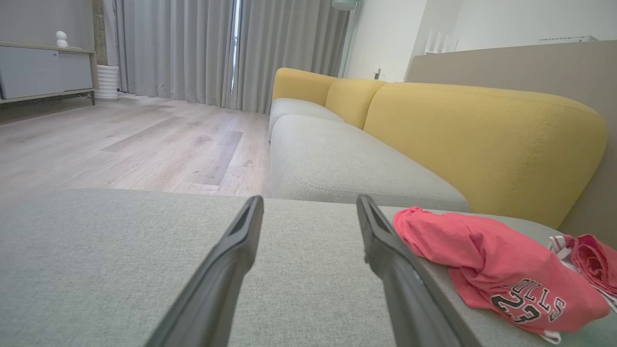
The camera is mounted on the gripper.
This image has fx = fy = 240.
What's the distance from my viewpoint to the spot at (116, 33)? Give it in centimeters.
About 272.1 centimeters
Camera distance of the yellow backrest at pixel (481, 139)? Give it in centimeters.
About 74.6 centimeters
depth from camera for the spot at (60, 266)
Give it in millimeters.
About 205 millimeters
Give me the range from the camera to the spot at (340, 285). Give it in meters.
About 0.239 meters
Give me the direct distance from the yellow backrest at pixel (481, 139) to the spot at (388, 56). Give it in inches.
About 63.0 inches
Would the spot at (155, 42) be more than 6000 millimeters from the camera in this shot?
No
